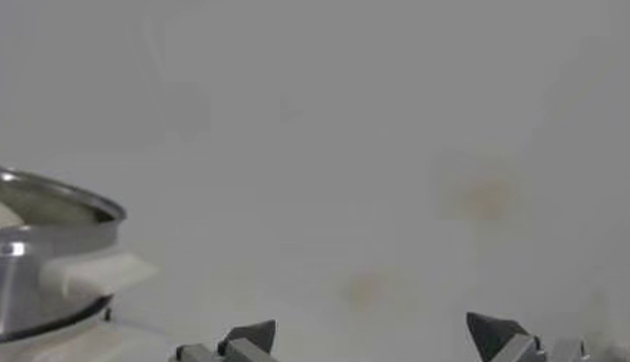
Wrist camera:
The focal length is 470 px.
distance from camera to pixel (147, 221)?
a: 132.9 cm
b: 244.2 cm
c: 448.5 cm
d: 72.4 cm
d
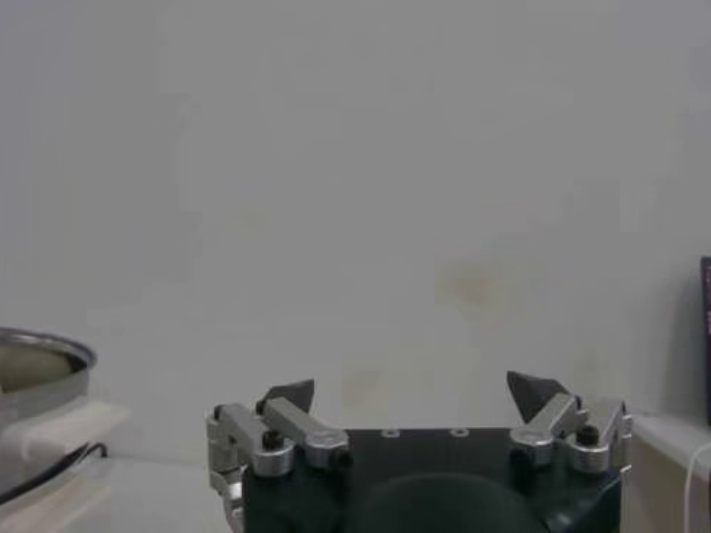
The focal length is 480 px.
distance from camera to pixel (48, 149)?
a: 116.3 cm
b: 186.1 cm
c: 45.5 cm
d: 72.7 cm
d
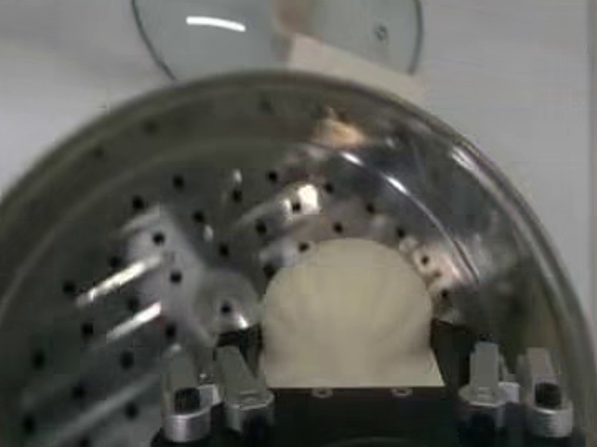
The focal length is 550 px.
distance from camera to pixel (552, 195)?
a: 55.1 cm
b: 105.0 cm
a
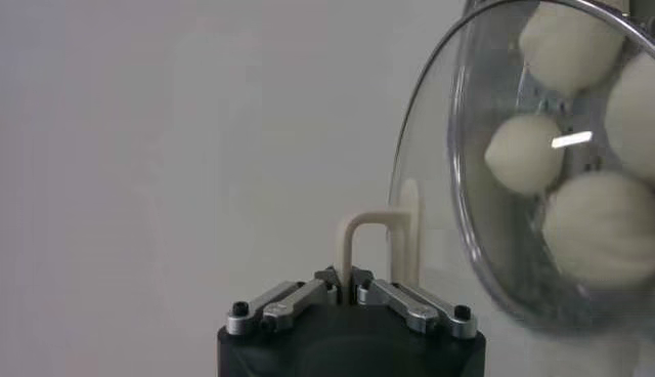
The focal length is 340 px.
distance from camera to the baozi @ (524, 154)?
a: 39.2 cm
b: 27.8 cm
b
